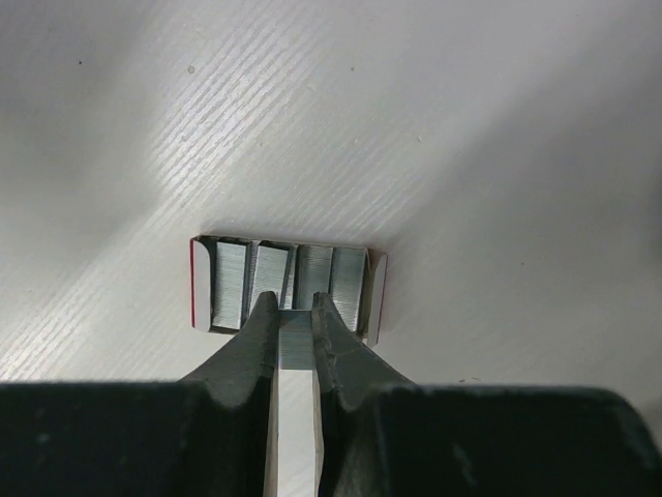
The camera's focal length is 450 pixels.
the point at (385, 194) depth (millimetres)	171
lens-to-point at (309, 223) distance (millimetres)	176
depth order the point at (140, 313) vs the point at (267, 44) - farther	point at (140, 313)
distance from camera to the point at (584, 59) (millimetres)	154
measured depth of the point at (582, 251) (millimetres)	171
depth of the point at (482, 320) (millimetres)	181
